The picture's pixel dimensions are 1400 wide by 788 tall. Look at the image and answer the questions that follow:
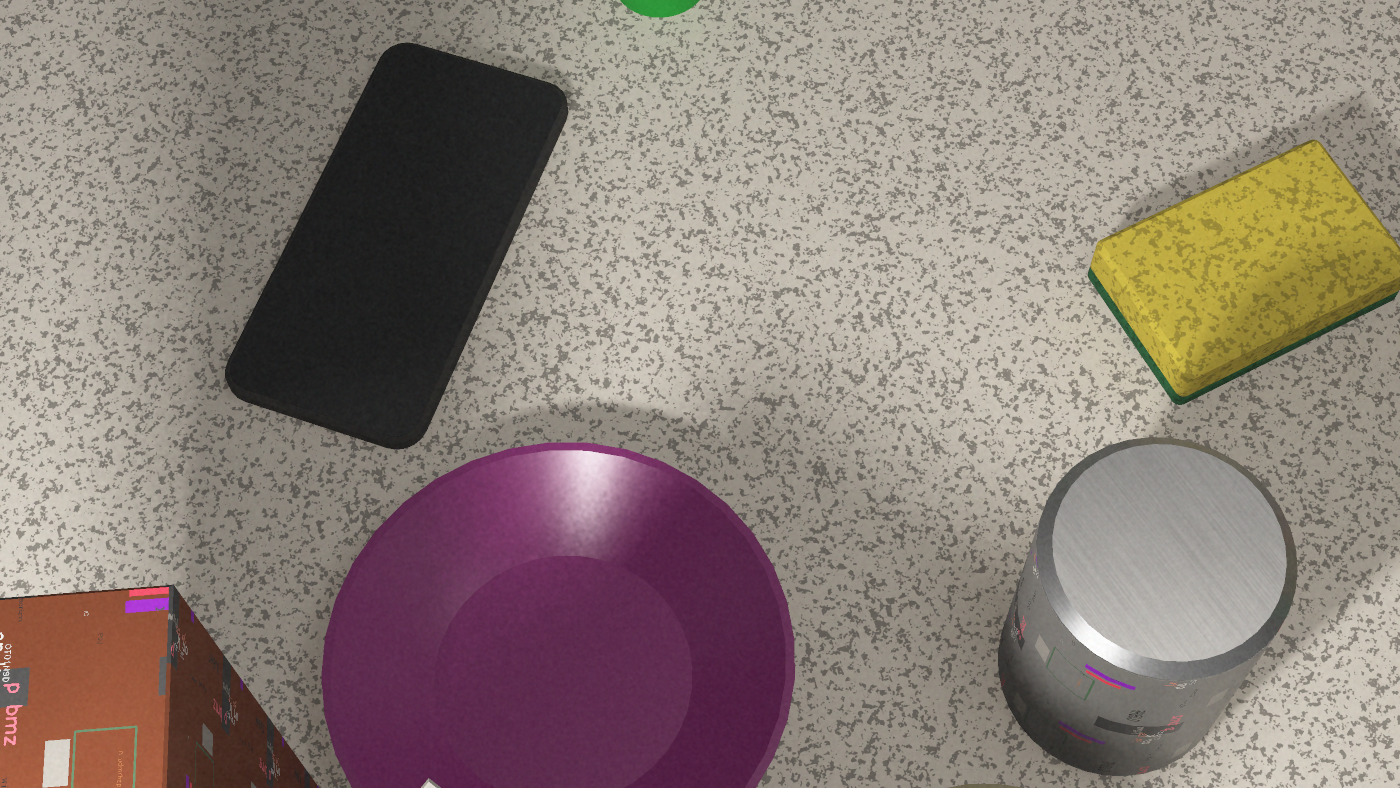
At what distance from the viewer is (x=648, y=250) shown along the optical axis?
30.12 inches

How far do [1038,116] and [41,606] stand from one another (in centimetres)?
44.0

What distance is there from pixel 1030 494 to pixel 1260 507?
0.130 meters

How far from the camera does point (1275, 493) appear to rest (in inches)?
28.32

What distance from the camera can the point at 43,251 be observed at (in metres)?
0.770

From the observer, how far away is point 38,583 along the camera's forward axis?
71.4cm

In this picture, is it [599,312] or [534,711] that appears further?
[599,312]

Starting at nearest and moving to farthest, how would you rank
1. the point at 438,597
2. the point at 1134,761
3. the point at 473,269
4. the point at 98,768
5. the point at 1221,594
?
1. the point at 98,768
2. the point at 1221,594
3. the point at 1134,761
4. the point at 438,597
5. the point at 473,269

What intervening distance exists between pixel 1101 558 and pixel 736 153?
9.98 inches

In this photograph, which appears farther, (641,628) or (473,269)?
(473,269)

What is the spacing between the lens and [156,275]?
0.765 m

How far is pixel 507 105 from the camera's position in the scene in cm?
78.3

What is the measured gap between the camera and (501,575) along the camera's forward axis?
0.708 metres

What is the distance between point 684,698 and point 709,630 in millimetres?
24

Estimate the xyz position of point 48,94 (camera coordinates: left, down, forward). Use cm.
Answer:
(24.9, -11.4, 80.0)

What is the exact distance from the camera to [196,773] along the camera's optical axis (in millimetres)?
492

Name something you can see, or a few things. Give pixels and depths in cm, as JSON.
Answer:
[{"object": "can", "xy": [1144, 604], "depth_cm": 58.7}, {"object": "phone", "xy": [398, 246], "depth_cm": 75.9}]

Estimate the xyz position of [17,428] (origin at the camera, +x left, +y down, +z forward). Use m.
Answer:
(0.241, 0.012, 0.740)
